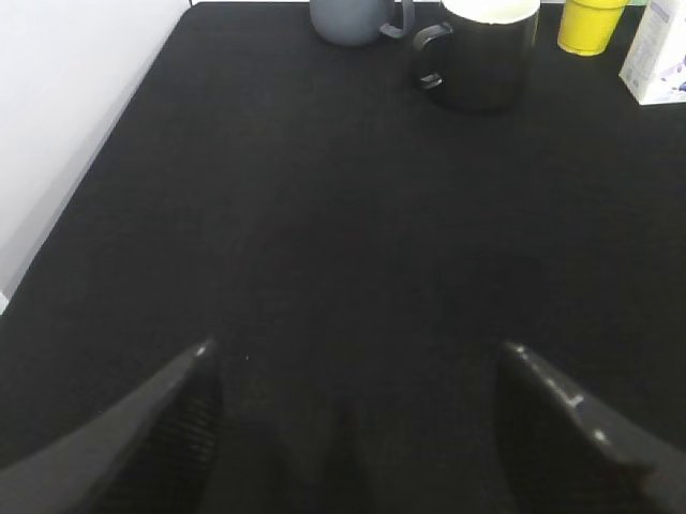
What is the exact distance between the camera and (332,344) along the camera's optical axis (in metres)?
0.32

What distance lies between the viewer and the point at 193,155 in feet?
1.43

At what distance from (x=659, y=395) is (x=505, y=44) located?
277mm

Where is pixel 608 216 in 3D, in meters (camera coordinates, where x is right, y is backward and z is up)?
(0.190, -0.381, 0.016)

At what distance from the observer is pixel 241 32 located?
572mm

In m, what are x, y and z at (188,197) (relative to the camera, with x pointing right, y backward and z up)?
(-0.118, -0.403, 0.032)

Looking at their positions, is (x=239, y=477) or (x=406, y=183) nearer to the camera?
(x=239, y=477)

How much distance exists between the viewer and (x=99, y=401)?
0.968ft

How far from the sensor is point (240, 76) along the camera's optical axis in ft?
1.69

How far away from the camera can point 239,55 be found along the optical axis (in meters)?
0.54

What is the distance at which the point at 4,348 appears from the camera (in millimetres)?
319

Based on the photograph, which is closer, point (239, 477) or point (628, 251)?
point (239, 477)

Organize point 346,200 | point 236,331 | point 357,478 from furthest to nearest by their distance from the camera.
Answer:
point 346,200 → point 236,331 → point 357,478

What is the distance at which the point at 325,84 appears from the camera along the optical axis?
506 millimetres

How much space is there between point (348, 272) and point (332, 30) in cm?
30.4

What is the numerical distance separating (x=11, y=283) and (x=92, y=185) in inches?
3.71

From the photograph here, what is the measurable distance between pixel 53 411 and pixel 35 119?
0.23 m

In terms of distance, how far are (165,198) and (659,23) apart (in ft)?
1.40

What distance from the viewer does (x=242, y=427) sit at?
28.3cm

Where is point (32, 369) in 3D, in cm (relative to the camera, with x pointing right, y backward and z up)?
(-18.0, -30.9, -7.6)

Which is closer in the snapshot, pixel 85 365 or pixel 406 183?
pixel 85 365

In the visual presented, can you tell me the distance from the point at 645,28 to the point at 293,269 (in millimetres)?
377

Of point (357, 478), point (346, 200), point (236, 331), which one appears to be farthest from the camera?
point (346, 200)
